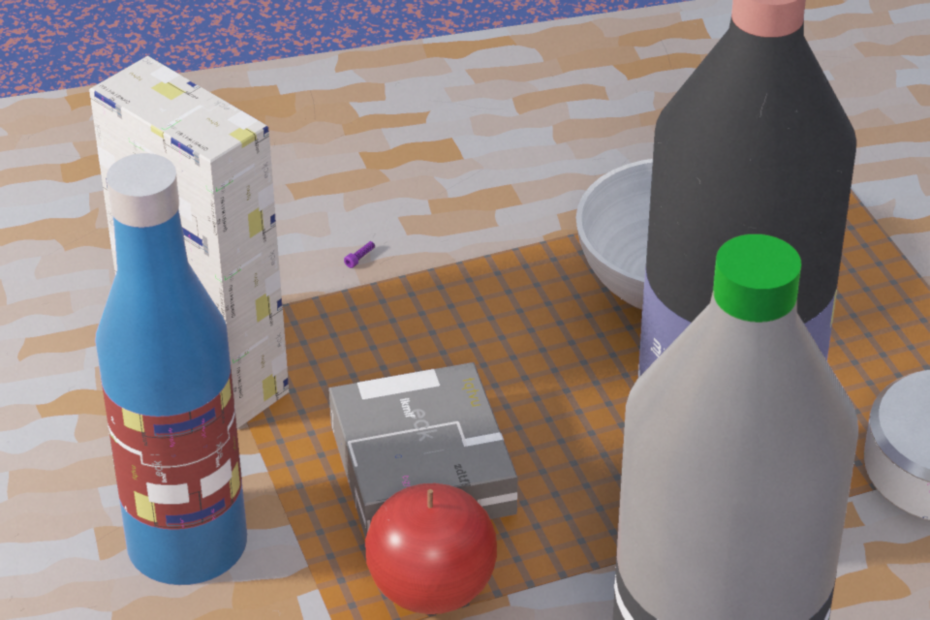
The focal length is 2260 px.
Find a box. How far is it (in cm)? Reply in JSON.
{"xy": [421, 439], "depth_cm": 113.6}
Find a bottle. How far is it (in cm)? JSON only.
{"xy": [736, 458], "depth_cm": 81.9}
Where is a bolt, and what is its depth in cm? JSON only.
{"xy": [356, 256], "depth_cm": 128.0}
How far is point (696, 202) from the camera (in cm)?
96.8
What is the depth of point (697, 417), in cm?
82.2
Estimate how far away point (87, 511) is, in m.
1.140
